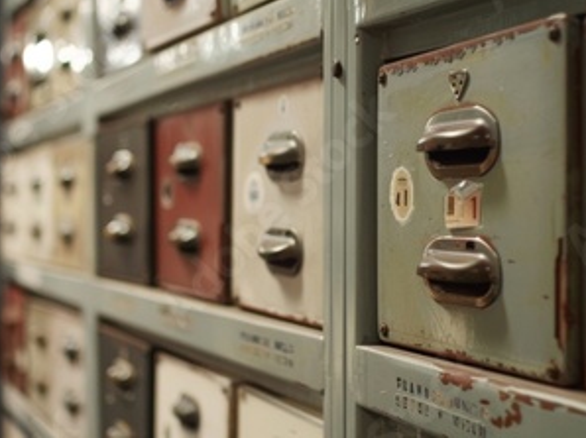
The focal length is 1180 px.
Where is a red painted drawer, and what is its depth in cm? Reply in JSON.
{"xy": [191, 203], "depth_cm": 163.2}
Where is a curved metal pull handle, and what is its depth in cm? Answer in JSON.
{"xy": [461, 272], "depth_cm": 104.5}
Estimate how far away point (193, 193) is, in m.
1.625
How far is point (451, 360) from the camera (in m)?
1.095
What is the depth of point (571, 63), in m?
0.970
